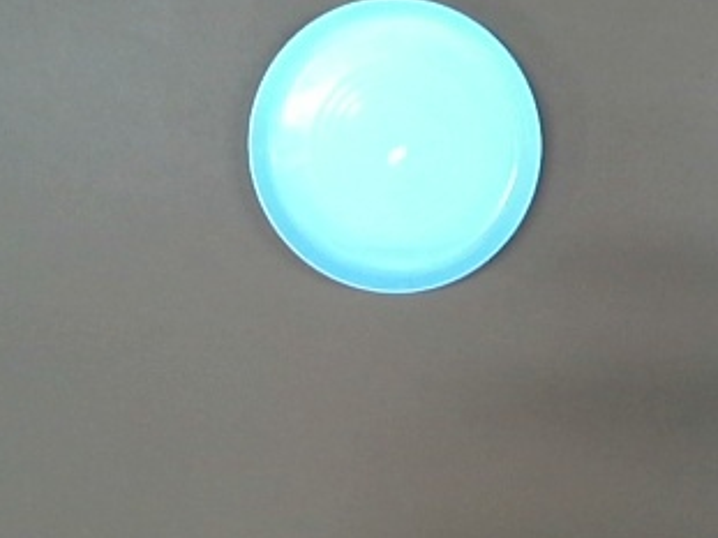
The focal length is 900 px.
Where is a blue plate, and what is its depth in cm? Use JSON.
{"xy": [398, 144], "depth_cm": 58.2}
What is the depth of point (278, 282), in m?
0.601
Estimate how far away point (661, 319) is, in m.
0.613
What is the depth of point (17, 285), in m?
0.596
